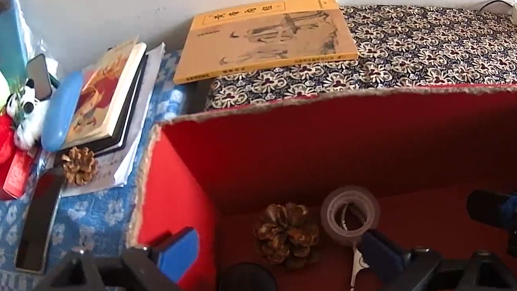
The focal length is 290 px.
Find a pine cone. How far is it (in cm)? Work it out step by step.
Pixel: (287, 234)
Edges: (256, 227), (318, 242)
Apparent size = sqrt((318 - 256)**2 + (242 - 227)**2) = 64 px
Physical size ~ 4.4 cm
Depth = focal length * physical size / apparent size = 290 * 4.4 / 64 = 19.9 cm
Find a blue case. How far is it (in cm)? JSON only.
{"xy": [58, 112], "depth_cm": 32.6}
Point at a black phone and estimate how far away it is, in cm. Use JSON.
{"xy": [39, 226], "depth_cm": 28.0}
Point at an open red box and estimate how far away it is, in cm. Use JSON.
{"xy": [178, 183], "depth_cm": 16.7}
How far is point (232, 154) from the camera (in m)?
0.176
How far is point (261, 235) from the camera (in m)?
0.194
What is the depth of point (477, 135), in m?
0.170
